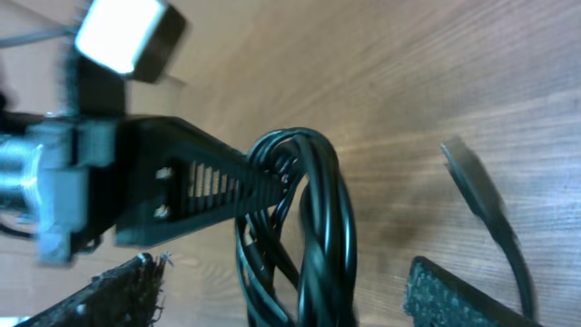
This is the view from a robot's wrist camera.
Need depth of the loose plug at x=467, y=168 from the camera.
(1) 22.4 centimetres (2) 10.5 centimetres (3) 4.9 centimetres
(1)

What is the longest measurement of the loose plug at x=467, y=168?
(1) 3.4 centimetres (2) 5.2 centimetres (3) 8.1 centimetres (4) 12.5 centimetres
(3)

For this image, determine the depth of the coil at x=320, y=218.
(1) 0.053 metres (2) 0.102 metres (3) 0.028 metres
(2)

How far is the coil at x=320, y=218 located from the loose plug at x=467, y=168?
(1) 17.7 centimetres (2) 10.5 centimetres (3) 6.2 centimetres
(1)

